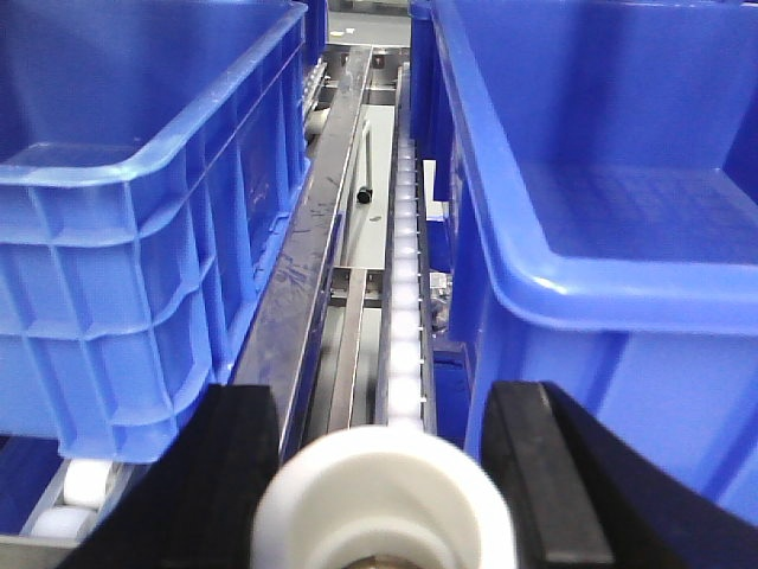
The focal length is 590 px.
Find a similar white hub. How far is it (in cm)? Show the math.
Position in the image: (385, 504)
Opposite edges: (263, 497), (501, 497)
Apparent size = 501 - 263 = 238 px
True size ≈ 3.5 cm
Distance = focal length * true size / apparent size = 590 * 3.5 / 238 = 8.7 cm
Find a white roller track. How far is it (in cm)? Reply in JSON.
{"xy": [405, 298], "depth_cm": 46.0}
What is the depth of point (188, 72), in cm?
57.5
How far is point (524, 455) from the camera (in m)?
0.090
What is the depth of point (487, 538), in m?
0.080
